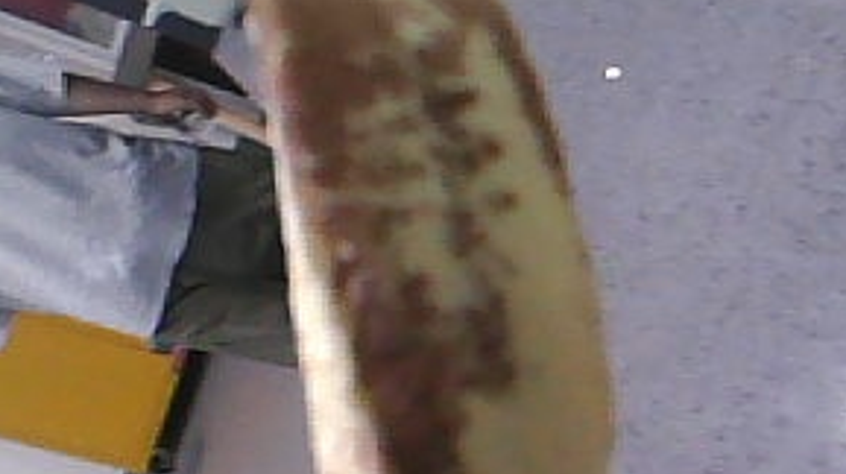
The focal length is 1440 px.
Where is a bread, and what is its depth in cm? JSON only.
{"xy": [446, 294], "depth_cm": 9.1}
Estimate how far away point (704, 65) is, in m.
0.629
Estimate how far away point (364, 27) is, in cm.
9.7
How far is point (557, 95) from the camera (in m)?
0.776
